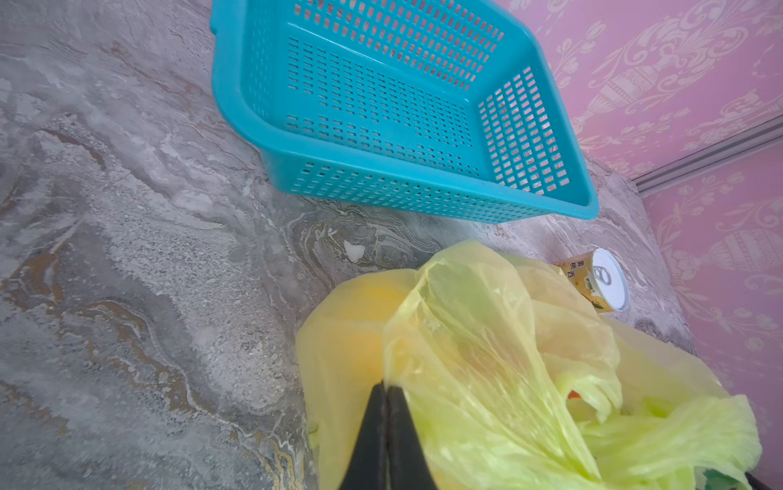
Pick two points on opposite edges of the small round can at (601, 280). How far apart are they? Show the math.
True size ≈ 8.4 cm
Edges: (579, 255), (626, 308)
Size in pixels = sqrt((626 - 579)^2 + (308 - 255)^2) = 71 px
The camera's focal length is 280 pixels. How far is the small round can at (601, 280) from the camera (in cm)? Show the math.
Distance from the camera = focal length * true size / size in pixels = 280 * 8.4 / 71 = 33.1 cm
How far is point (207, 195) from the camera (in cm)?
21.2
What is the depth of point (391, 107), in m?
0.34
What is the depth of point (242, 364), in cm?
18.8
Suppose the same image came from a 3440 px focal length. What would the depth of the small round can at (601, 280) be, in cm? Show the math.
Distance from the camera = focal length * true size / size in pixels = 3440 * 8.4 / 71 = 407.0 cm
